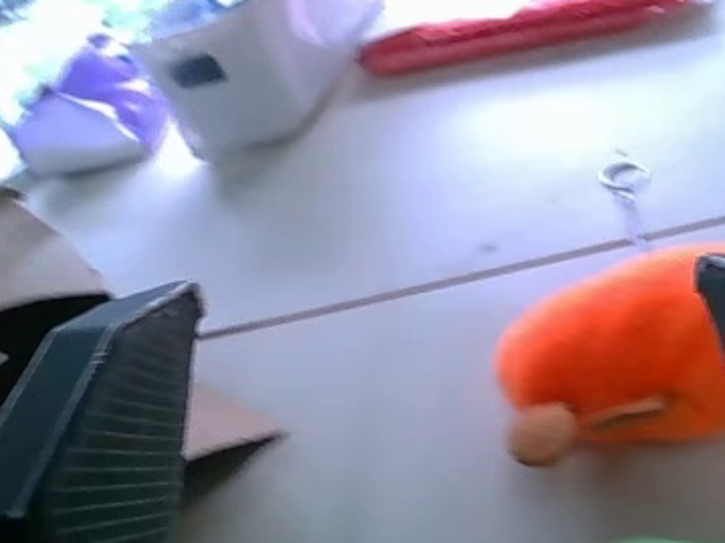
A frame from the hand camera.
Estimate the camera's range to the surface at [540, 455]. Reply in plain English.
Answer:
That's 23.4 cm.
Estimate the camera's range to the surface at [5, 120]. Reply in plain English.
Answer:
That's 66.2 cm.
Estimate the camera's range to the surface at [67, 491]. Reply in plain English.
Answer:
That's 6.6 cm.
